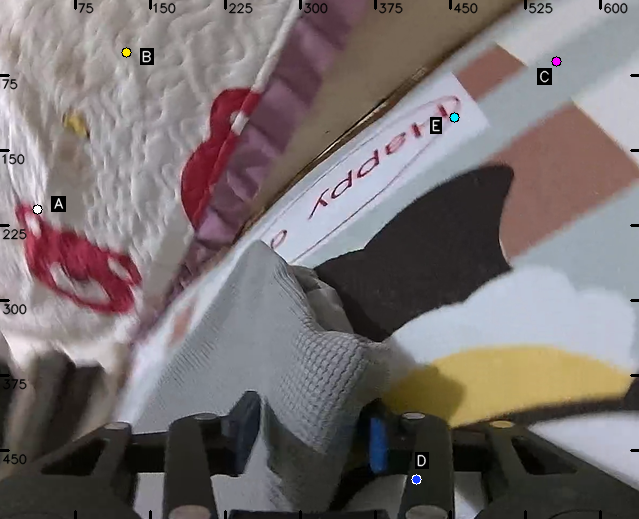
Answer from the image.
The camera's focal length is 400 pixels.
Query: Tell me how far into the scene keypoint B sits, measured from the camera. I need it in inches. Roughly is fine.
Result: 13
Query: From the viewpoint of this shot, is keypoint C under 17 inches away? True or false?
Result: true
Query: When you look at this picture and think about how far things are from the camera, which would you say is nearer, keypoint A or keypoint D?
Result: keypoint D
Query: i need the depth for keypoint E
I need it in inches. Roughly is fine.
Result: 9
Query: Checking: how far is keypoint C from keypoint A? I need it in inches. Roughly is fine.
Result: 25
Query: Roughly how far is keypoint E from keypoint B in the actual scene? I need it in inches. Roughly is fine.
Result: 13
